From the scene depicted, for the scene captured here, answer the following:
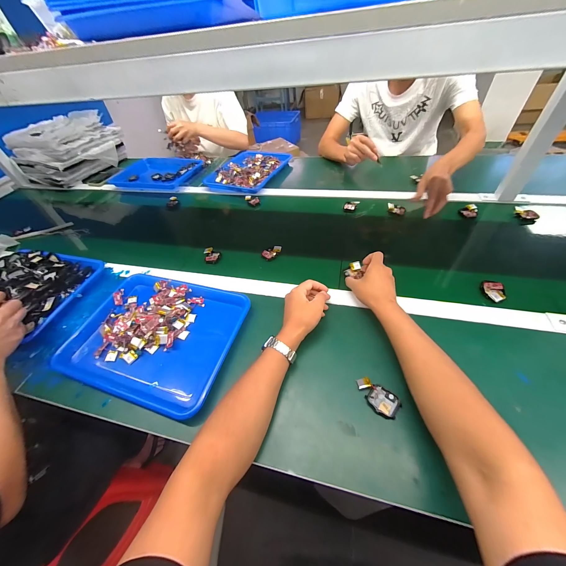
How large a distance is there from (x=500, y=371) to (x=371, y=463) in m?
0.259

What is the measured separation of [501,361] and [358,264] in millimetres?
297

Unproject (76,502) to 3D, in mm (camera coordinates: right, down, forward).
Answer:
(-435, 463, 507)

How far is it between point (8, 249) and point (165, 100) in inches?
34.51

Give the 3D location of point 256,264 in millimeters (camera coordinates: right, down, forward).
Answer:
(-68, -48, 613)

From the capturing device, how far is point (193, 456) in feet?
0.982

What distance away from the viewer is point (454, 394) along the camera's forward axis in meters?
0.298

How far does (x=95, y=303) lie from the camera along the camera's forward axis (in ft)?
1.935

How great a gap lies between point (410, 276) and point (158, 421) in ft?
3.741

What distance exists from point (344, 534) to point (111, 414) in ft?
1.616

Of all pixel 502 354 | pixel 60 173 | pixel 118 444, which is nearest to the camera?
pixel 502 354

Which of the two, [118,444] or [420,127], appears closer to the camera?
[118,444]

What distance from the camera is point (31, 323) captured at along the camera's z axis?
52.6 centimetres

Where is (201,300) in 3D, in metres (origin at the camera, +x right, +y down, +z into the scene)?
(-0.182, 0.040, 0.541)

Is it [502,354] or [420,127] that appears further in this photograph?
[420,127]

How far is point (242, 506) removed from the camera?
493 millimetres

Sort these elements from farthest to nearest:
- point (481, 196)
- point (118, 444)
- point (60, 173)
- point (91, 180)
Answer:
1. point (91, 180)
2. point (60, 173)
3. point (481, 196)
4. point (118, 444)

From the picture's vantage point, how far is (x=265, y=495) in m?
0.498

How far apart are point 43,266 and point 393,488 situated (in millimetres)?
874

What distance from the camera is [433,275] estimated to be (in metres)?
1.062

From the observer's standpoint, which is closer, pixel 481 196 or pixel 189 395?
pixel 189 395

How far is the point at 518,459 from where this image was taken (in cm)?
23.7

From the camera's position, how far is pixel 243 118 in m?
1.088
